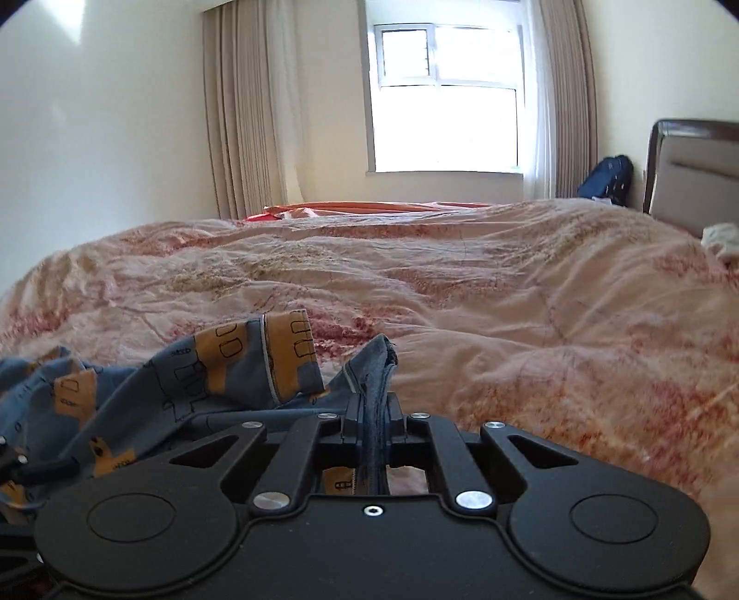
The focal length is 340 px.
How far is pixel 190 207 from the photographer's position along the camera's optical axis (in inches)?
93.44

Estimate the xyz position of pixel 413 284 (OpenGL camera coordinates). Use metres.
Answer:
(0.049, 0.041, -0.421)

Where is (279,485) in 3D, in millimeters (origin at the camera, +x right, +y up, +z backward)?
(-18, -33, -60)

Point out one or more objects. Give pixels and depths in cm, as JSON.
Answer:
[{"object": "quilt", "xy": [462, 277], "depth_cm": 40.5}]

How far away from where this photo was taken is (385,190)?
2.67 metres

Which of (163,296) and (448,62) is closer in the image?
(163,296)

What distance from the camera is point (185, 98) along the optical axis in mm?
2028

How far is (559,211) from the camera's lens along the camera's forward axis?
19.94 inches

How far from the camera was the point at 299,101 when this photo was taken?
2391 millimetres

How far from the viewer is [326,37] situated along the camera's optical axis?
83.26 inches

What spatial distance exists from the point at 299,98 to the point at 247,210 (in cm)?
104.7

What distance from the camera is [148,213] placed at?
1.91 metres

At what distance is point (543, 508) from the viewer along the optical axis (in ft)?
0.16

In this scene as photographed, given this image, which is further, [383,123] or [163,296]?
[383,123]

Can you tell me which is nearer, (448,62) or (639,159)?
(639,159)

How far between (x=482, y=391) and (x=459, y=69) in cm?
355.9

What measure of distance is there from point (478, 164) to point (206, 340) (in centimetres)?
340.4

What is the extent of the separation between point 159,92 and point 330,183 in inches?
63.61
